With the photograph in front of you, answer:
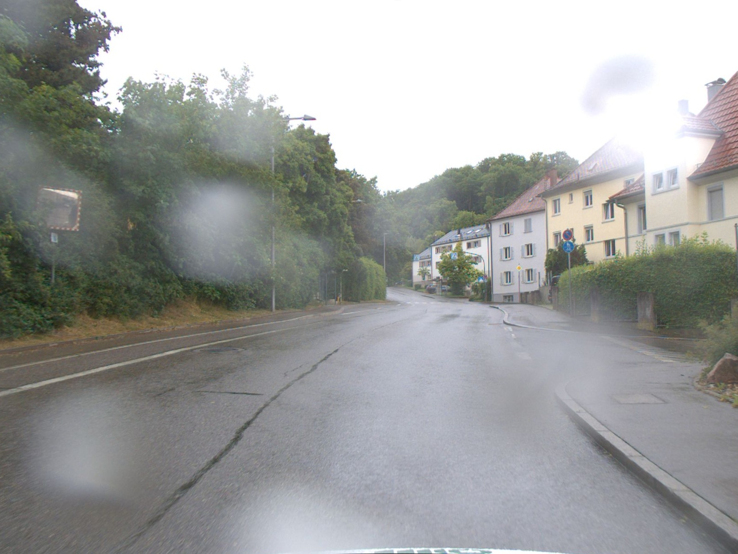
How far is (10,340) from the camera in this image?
1531cm

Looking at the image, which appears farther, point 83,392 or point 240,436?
point 83,392

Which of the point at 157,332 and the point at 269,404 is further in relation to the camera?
the point at 157,332

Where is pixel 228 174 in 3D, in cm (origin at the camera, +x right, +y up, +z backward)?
(-498, 345, -2656)

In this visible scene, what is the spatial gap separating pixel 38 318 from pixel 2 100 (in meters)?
4.32

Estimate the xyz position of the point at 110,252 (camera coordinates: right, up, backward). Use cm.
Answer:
(-718, 65, -2097)

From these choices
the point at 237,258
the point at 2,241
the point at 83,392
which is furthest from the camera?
the point at 237,258

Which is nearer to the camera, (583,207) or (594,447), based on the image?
(594,447)

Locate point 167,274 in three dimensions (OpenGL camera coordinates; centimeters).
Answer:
(-615, 8, -2293)

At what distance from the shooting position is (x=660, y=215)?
33.9 metres

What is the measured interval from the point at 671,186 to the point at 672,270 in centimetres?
1249

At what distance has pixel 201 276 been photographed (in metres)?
27.3

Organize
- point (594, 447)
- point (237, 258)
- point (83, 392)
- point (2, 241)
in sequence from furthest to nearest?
point (237, 258) > point (2, 241) > point (83, 392) > point (594, 447)

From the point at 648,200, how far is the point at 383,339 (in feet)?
69.7

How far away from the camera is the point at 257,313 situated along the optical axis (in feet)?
99.0

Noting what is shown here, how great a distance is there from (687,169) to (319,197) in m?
20.2

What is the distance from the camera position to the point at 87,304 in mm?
19538

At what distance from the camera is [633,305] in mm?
23506

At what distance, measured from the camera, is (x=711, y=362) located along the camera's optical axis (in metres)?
10.9

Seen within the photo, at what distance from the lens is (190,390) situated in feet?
33.3

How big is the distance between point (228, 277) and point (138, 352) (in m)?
13.5

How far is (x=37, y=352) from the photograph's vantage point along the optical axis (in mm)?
14445

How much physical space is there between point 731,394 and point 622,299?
1563 centimetres
